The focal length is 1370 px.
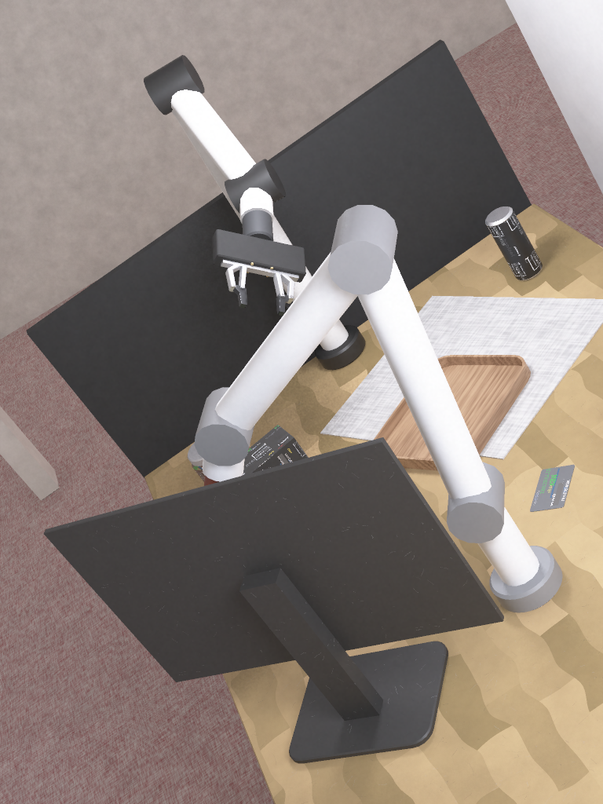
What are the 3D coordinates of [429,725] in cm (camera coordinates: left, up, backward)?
(-16.3, -41.5, -174.9)

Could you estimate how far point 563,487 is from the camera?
197.3cm

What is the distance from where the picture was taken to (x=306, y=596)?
1.723m

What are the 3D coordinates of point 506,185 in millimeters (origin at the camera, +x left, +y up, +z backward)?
(-403, 425, -2685)

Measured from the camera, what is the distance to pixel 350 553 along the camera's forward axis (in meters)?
1.650

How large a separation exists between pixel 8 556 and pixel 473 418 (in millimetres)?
2438

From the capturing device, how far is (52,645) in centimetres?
376.8

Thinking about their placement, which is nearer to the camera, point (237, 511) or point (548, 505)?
point (237, 511)

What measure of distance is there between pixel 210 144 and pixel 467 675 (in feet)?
3.348

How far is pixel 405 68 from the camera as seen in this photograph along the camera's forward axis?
99.59 inches

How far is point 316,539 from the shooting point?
1.647 meters

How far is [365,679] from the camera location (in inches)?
70.92

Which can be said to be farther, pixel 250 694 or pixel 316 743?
pixel 250 694

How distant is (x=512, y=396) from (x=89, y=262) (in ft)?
12.064

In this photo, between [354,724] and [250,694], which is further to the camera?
[250,694]

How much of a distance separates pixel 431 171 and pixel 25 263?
3.256 m

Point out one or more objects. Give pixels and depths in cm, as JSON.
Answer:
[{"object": "card", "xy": [552, 488], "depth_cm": 198.3}, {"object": "monitor", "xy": [296, 590], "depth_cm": 171.4}]

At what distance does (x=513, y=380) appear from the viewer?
2.229m
